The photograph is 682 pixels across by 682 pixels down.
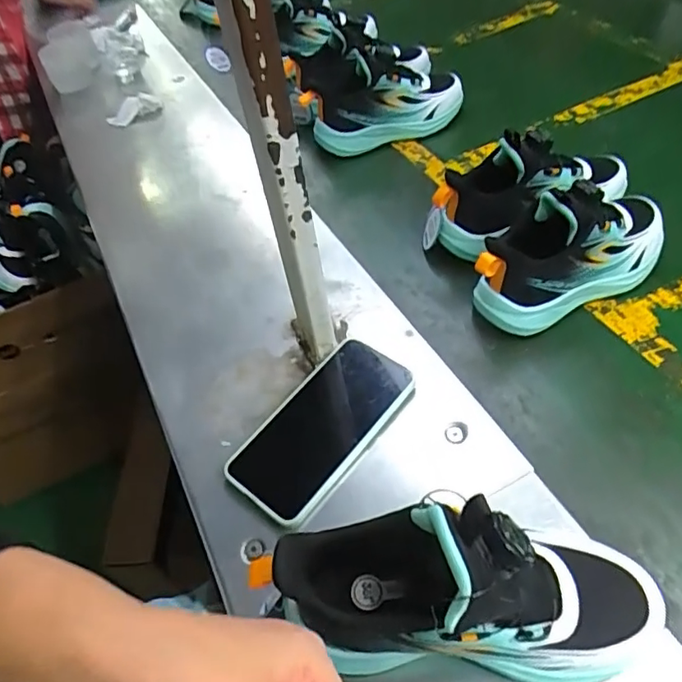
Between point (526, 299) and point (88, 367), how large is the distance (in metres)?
0.825

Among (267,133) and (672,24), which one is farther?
(672,24)

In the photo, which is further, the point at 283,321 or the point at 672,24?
the point at 672,24

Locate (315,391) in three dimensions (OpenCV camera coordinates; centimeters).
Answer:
(-2.2, 4.2, 46.0)

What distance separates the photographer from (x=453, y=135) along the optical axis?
78.7 centimetres

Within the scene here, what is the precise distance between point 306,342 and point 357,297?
0.073m

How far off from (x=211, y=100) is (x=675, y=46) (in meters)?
0.933

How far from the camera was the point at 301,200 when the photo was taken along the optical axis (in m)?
0.366

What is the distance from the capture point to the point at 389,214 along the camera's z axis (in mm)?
679

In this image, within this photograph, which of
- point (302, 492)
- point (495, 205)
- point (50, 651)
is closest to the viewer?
point (50, 651)

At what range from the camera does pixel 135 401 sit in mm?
1048

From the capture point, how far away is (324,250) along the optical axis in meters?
0.548

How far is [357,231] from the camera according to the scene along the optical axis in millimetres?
677

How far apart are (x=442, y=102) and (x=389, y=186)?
144 millimetres

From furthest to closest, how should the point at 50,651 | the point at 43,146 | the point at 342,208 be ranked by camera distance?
1. the point at 43,146
2. the point at 342,208
3. the point at 50,651

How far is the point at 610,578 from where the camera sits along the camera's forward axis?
31.7 cm

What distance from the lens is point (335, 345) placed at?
0.488m

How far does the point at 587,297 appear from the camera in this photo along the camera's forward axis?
51.2 centimetres

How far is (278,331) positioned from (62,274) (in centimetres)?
55.1

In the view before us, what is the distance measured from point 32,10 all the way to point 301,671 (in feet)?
3.902

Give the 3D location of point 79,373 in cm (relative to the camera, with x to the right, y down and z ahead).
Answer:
(-48.4, 6.0, 102.1)

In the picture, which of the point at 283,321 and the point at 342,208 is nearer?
the point at 283,321

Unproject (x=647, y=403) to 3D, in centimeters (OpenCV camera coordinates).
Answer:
(25.1, 5.1, 45.2)
